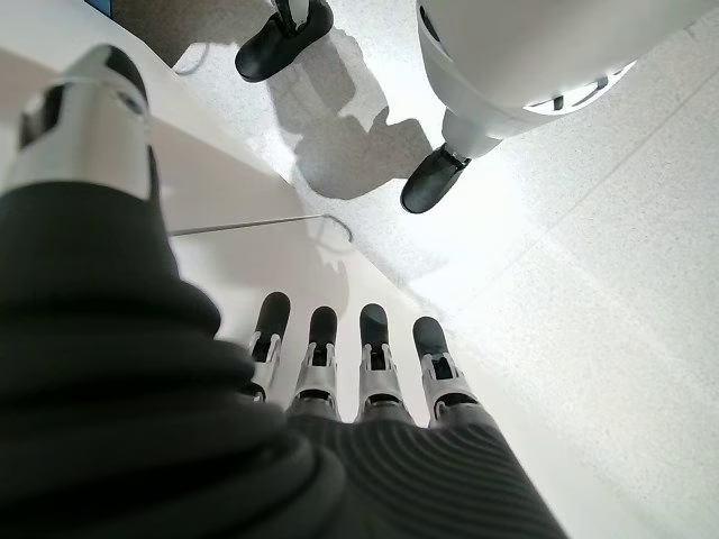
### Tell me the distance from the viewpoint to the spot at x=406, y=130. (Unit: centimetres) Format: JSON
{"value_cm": 60.2}

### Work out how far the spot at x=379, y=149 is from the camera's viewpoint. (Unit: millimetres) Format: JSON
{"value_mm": 608}

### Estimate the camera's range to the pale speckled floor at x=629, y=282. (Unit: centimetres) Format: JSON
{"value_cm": 60.4}

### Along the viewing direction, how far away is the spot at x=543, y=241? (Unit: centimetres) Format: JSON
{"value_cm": 60.7}

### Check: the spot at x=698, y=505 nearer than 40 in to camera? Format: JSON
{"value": true}

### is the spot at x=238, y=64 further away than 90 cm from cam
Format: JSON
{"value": false}

